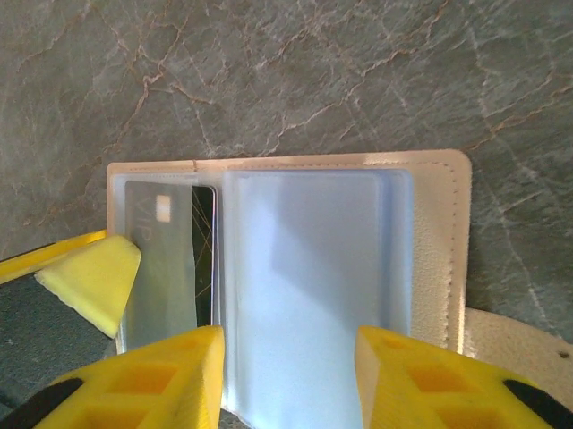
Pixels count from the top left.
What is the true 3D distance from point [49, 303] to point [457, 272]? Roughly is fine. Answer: 5 inches
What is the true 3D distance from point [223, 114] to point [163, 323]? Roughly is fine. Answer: 4 inches
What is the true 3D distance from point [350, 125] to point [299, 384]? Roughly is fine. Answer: 3 inches
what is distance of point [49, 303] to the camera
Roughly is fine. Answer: 5 inches
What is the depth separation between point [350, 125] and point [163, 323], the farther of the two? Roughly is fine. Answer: 2 inches
